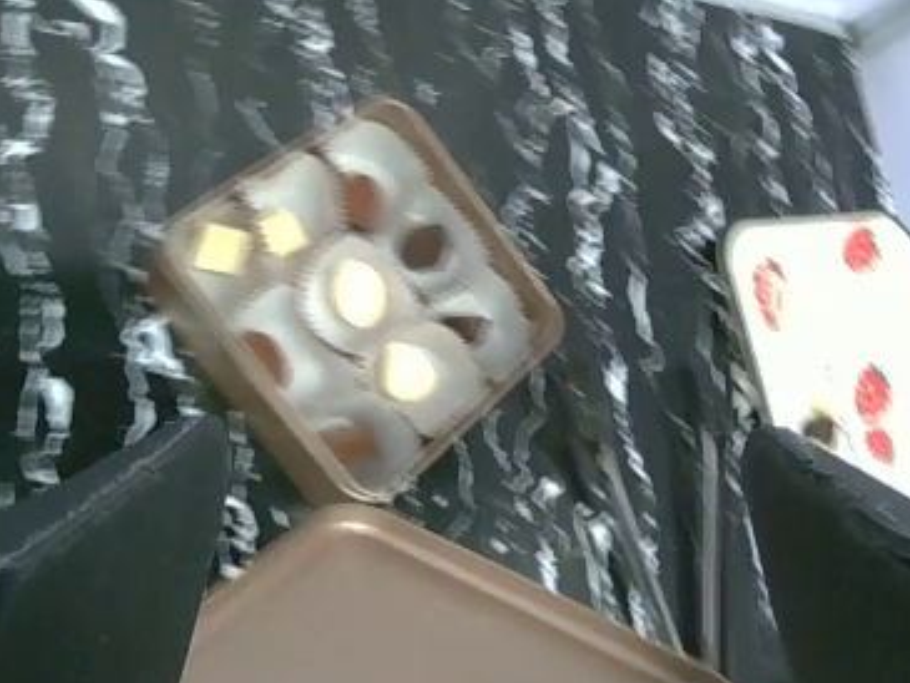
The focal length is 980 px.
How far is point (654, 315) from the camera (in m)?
0.736
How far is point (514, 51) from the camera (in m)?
0.734
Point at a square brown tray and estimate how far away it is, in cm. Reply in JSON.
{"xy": [235, 392], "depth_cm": 53.1}
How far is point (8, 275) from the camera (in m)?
0.502
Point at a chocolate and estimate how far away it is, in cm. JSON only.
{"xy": [357, 292], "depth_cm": 58.2}
